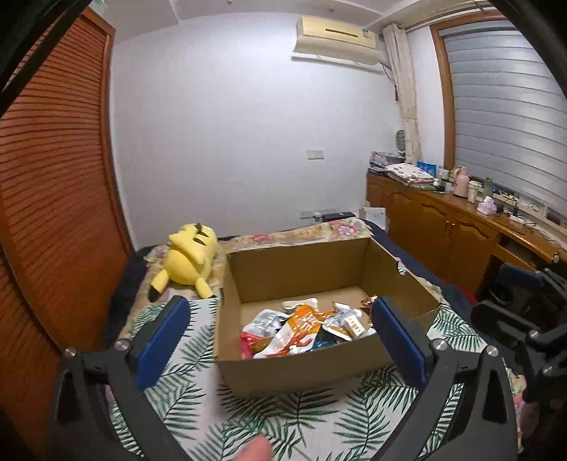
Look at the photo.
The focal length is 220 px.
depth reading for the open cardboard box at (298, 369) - 220 mm
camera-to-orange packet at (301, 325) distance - 343 mm
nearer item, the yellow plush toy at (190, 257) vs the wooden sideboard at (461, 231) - the yellow plush toy
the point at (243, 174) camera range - 1955 mm
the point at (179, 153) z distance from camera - 1729 mm
